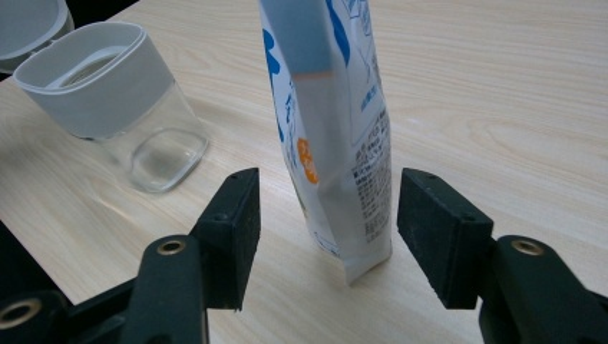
Prompt: Now find how far the surface at (15, 194) is from the surface at (53, 43).
1. 30 cm
2. 16 cm
3. 8 cm
Response: 2

Prompt: How far off is the surface at (405, 290) from whoever took this picture?
1. 2 cm
2. 4 cm
3. 8 cm
4. 17 cm
Response: 4

Prompt: Would you say the surface at (15, 194) lies more than 10 cm from where the camera is?
1. Yes
2. No
Response: 1

Prompt: How far into the scene is the surface at (49, 103), counting from the camera?
1. 18 cm
2. 10 cm
3. 33 cm
4. 60 cm
Response: 1

Prompt: is the surface at (53, 43) behind the surface at (310, 318) depth-wise
1. Yes
2. No
Response: 1

Prompt: Which has the lower depth value, the surface at (585, 235) or the surface at (124, 17)?
1. the surface at (124, 17)
2. the surface at (585, 235)
Response: 2

Prompt: The surface at (585, 235) is how far from the surface at (405, 290)?
1. 17 cm
2. 11 cm
Response: 2

Prompt: The surface at (124, 17) and the surface at (49, 103): distance?
1. 93 cm
2. 61 cm
3. 40 cm
Response: 3

